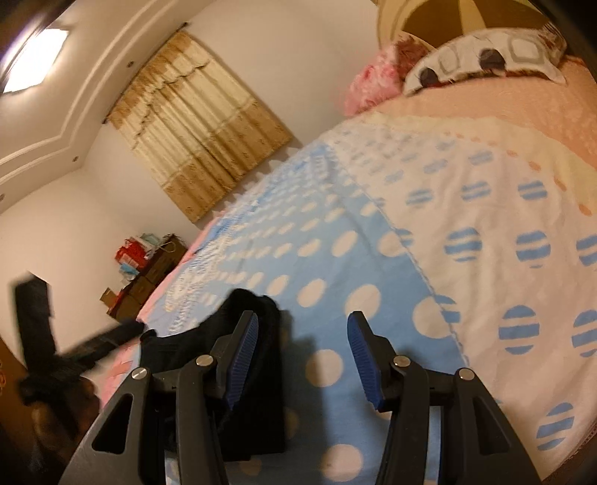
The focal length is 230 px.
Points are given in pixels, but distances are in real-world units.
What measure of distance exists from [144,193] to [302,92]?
2.21 meters

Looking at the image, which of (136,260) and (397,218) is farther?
(136,260)

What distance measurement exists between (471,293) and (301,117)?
2338mm

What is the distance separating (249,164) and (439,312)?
2.37 m

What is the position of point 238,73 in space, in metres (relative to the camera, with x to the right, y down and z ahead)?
(-0.630, -1.850, 1.701)

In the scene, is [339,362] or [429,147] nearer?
[339,362]

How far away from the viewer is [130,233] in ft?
8.27

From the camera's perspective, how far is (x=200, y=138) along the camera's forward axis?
2.01 meters

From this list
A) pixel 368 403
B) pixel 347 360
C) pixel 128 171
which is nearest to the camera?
pixel 368 403

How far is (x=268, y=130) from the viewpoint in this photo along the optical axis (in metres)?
2.00

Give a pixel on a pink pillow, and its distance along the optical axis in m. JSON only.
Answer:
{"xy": [369, 86], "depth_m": 0.840}

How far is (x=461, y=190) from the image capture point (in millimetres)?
162

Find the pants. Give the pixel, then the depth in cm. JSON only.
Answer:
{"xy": [261, 418], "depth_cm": 13.0}

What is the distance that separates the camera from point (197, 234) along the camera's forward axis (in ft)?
8.65

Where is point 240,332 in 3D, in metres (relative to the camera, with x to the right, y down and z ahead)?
(-0.028, 0.035, 0.098)

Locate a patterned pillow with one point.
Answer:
(485,56)

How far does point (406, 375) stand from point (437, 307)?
7.9 cm

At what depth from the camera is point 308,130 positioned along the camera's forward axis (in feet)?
6.73

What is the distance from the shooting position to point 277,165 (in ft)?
7.35

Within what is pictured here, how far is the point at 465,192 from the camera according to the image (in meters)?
0.16
